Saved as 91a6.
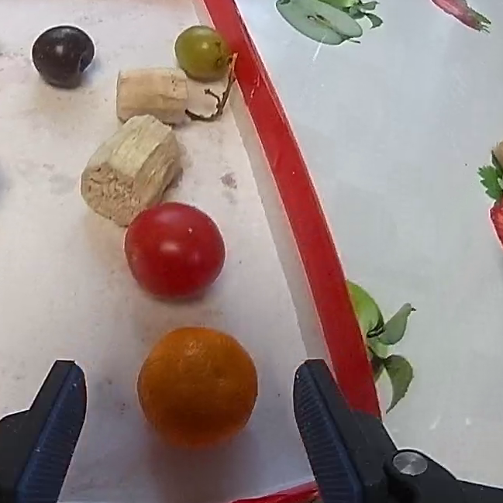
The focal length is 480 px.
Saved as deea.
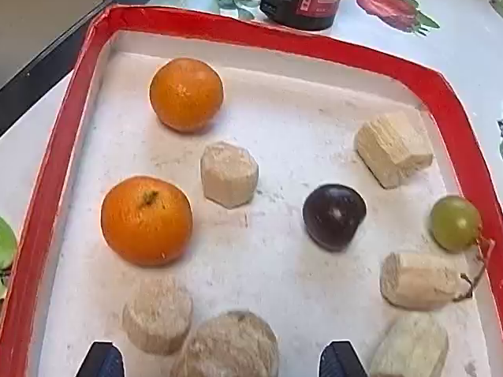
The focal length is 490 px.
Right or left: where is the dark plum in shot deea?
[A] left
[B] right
[B] right
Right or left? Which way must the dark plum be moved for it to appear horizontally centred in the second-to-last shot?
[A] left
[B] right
[B] right
